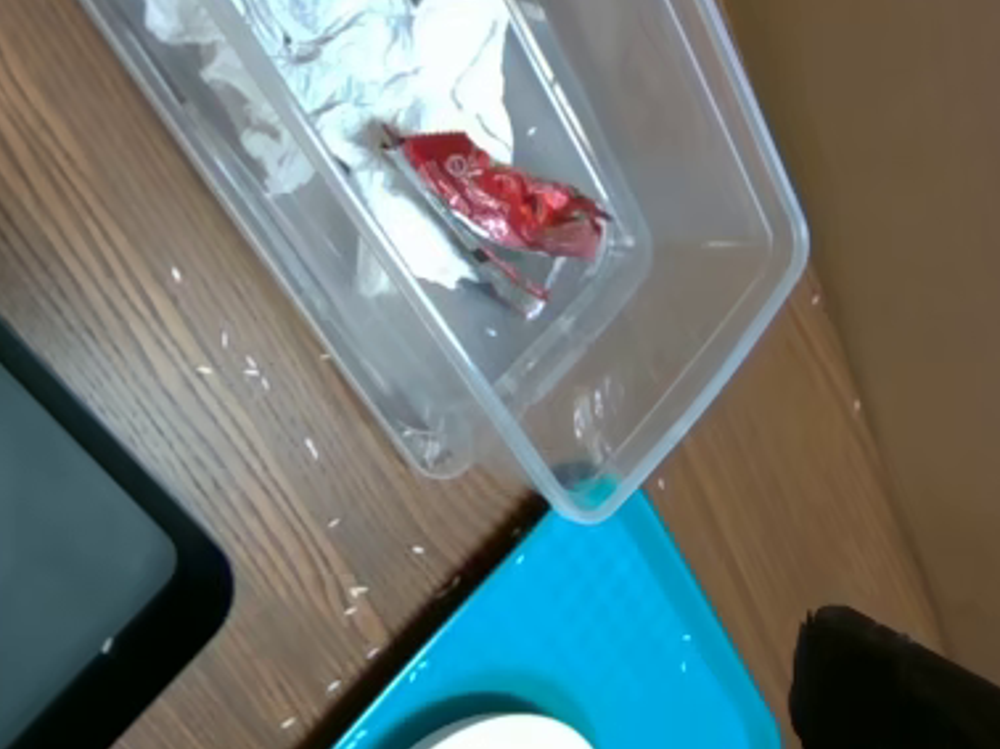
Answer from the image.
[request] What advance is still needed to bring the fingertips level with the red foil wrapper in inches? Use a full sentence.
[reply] Along where the gripper points, the separation between its tips and the red foil wrapper is 12.3 in.
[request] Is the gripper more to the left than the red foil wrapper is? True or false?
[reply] True.
